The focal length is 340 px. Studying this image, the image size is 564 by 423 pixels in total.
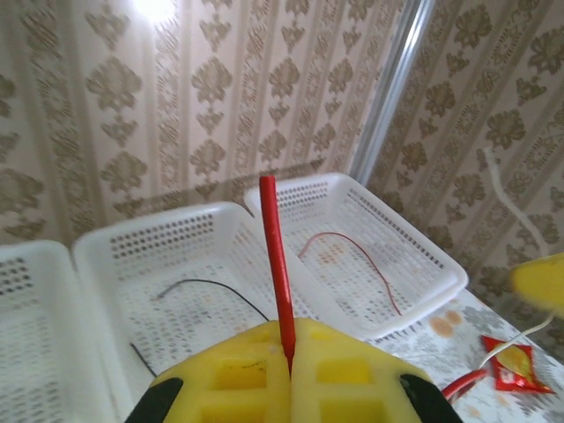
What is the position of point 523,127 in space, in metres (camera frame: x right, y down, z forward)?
(0.418, -0.149, 0.595)

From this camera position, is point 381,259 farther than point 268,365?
Yes

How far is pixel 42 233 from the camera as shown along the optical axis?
503 mm

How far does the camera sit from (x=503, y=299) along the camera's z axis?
0.697 meters

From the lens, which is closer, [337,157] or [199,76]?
[199,76]

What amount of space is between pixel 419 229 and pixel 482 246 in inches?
5.69

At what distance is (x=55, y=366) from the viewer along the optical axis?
1.416ft

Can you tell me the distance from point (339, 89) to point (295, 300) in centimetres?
44.6

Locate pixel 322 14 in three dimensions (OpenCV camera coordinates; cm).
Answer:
(6.4, -33.4, 57.6)

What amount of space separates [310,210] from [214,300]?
0.990 feet

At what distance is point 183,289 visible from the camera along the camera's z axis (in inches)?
22.06

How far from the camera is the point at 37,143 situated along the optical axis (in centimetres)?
43.3

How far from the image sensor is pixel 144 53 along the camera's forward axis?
0.447 m

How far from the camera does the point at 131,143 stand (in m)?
0.508

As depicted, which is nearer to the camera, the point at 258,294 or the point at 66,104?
the point at 66,104

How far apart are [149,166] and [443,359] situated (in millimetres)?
566

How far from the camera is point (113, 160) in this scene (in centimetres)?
50.5

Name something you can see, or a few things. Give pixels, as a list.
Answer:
- red cable (275, 256)
